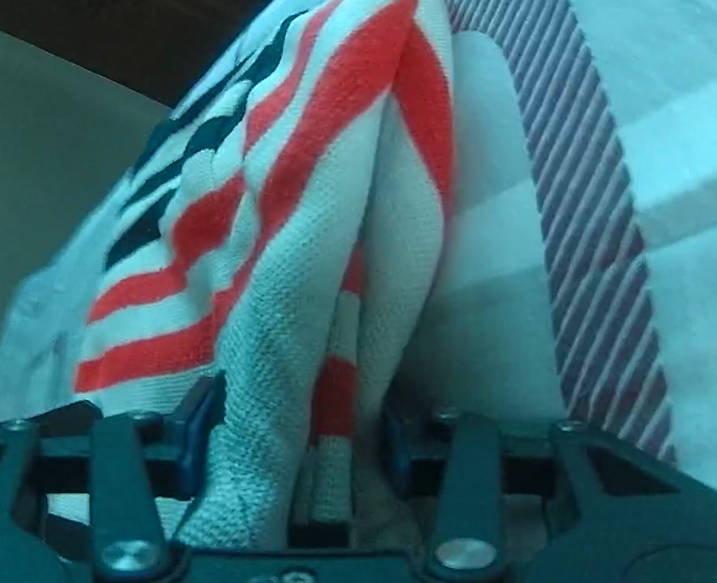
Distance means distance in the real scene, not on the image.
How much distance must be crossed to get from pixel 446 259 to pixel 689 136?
72 millimetres

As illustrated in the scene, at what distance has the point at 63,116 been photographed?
2.062 metres

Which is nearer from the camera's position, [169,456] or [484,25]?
[169,456]

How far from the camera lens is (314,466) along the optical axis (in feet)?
0.365

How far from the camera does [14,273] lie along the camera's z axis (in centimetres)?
184.5

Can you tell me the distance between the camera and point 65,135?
2061 millimetres

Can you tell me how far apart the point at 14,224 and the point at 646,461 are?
2.254 m

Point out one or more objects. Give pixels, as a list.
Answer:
- curved striped band (583, 198)

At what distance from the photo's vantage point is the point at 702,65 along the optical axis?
103 mm

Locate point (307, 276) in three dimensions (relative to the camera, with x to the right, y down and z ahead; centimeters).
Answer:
(-1.0, -0.3, 11.6)

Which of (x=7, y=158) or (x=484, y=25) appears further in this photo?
(x=7, y=158)

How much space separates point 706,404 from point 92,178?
2.370 metres

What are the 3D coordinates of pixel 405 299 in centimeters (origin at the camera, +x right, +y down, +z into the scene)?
(1.1, 0.2, 13.0)

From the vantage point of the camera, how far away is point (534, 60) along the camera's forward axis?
146 millimetres

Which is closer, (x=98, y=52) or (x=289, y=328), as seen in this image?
(x=289, y=328)

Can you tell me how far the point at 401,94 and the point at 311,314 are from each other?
6.0 centimetres

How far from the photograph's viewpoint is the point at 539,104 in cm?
14.1

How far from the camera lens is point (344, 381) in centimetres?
11.7
